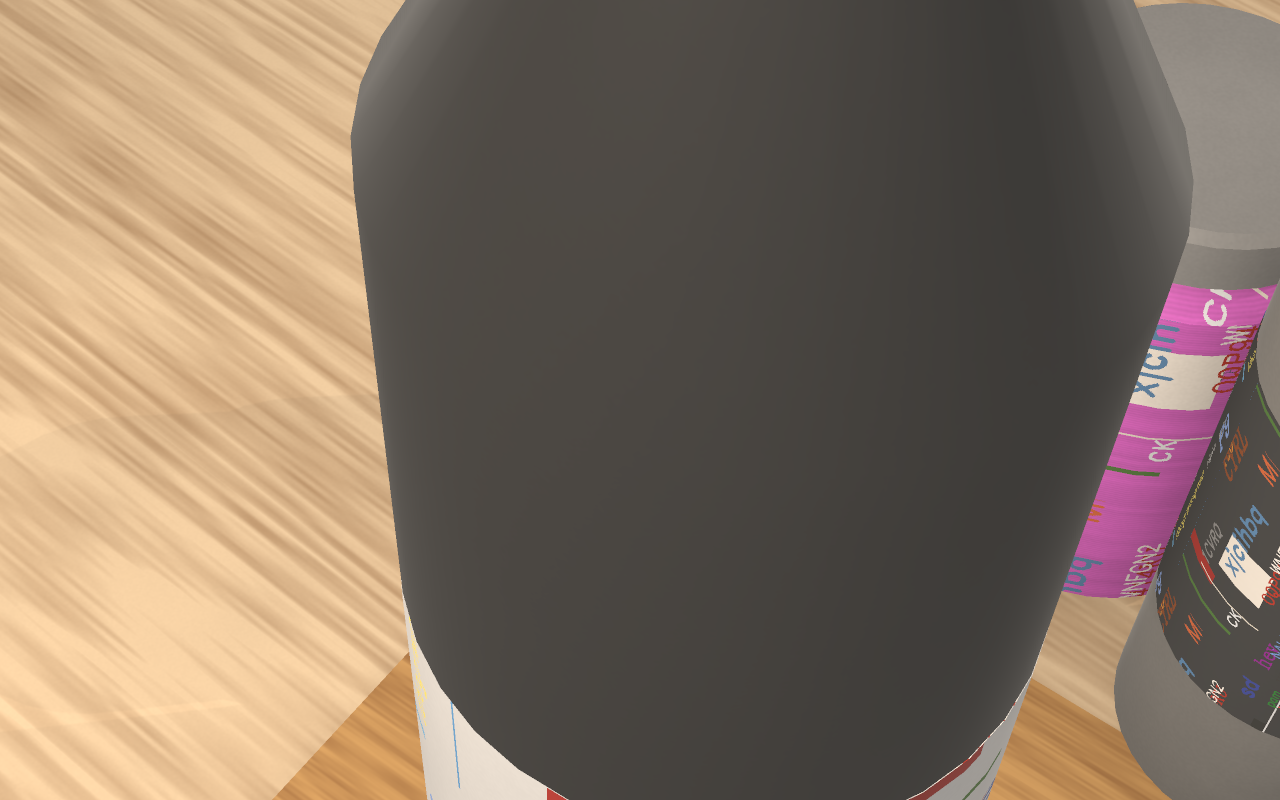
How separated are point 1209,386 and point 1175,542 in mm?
31

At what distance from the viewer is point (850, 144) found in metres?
0.177

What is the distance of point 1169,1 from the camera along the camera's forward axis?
57.9 centimetres

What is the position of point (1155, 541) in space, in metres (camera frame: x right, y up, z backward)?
(0.109, -0.030, -0.435)

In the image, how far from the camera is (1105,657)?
1.476 ft

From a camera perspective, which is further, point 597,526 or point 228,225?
point 228,225

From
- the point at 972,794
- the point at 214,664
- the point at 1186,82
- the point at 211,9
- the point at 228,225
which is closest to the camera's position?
the point at 972,794

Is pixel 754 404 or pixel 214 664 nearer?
pixel 754 404

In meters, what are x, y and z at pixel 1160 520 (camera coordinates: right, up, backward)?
(0.108, -0.025, -0.428)

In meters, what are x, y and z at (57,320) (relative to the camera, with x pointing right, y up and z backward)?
(-0.141, 0.019, -0.499)

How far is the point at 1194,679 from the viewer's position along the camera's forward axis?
1.305ft

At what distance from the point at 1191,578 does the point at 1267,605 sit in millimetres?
22

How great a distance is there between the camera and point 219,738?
43.2 cm

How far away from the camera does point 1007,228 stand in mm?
185

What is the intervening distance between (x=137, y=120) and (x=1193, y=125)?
284 millimetres

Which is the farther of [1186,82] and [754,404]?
[1186,82]

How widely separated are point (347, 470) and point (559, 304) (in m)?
0.293

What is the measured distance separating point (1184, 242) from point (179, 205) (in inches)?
14.16

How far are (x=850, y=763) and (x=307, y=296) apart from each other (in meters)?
0.294

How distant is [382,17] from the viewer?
56.6 cm

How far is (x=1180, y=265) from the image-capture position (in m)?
0.370

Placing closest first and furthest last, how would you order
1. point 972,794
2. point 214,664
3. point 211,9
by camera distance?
1. point 972,794
2. point 214,664
3. point 211,9

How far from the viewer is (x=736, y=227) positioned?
180 mm
